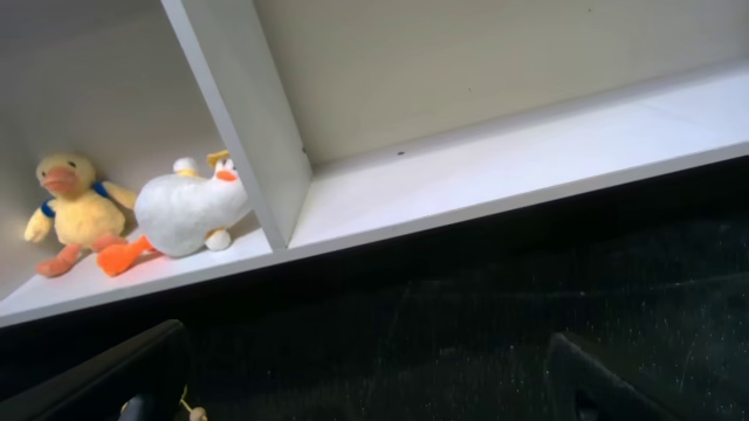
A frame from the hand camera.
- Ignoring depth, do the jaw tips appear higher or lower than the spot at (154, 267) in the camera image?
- Lower.
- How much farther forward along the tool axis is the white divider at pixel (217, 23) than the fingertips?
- 25.1 cm.
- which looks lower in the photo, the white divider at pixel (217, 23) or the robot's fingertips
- The robot's fingertips.
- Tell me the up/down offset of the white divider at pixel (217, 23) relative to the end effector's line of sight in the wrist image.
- 6.4 cm up.
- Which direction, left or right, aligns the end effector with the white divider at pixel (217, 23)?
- Left.
